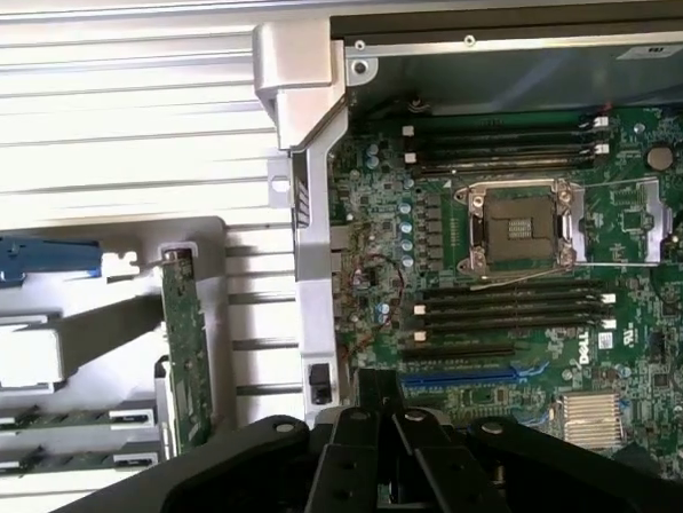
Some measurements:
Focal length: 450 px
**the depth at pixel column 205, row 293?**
14.5in

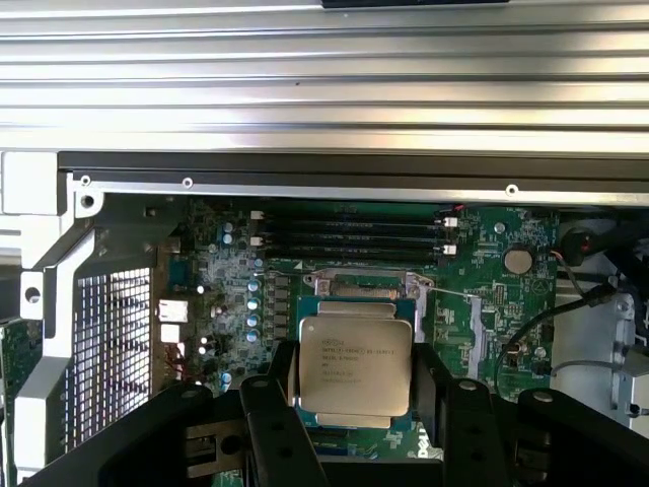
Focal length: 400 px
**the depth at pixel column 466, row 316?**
12.3in

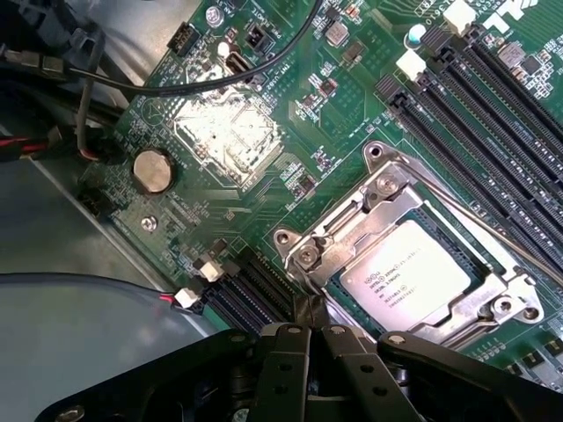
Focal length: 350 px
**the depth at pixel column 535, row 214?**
5.2in

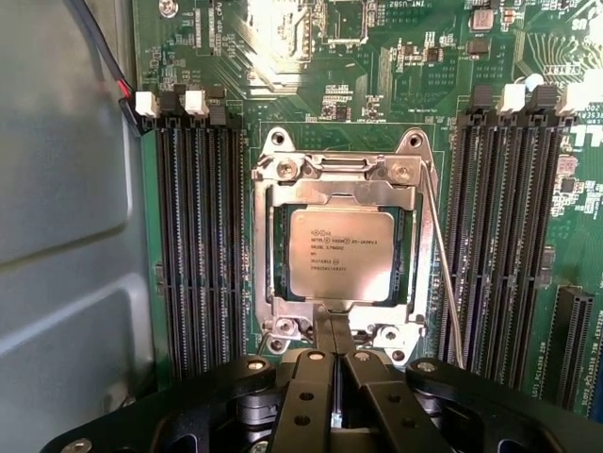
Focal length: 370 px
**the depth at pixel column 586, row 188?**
5.7in

